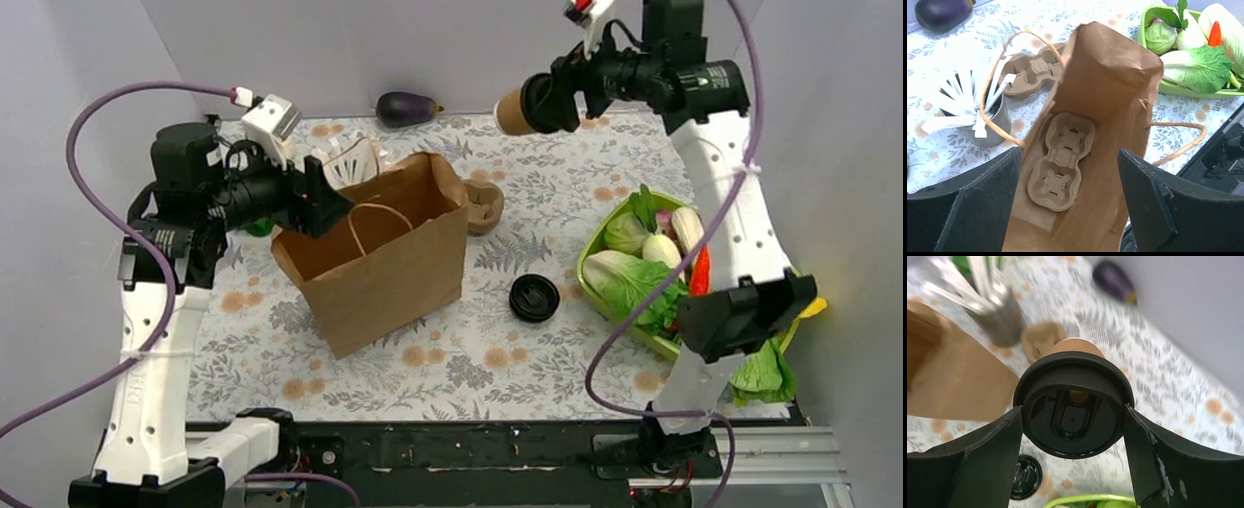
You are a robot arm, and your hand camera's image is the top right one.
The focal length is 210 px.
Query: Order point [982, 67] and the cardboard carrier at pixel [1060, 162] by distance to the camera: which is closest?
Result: Point [982, 67].
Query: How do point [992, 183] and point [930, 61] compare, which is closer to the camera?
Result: Point [992, 183].
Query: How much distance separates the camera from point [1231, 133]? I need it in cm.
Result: 61.1 cm.
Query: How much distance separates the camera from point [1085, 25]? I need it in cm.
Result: 24.9 cm.
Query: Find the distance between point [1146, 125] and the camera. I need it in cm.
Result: 23.5 cm.
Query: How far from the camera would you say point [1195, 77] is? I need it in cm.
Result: 49.2 cm.
